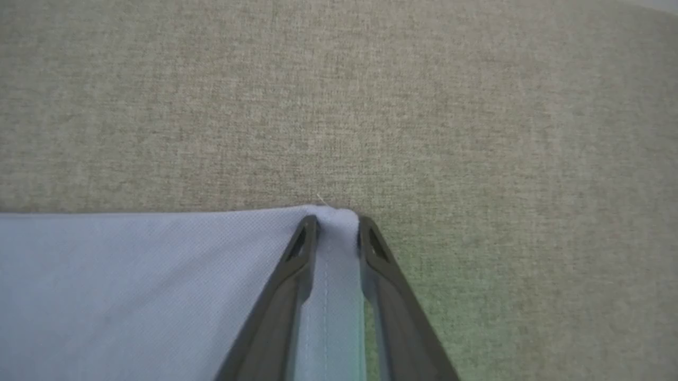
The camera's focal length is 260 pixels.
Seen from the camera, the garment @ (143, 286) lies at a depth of 89 millimeters.
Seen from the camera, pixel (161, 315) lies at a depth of 88 millimeters.
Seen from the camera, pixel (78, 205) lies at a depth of 94 millimeters.
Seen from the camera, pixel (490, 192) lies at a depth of 111 millimeters.
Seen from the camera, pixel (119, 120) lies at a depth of 99 millimeters.
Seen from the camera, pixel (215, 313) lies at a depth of 89 millimeters.
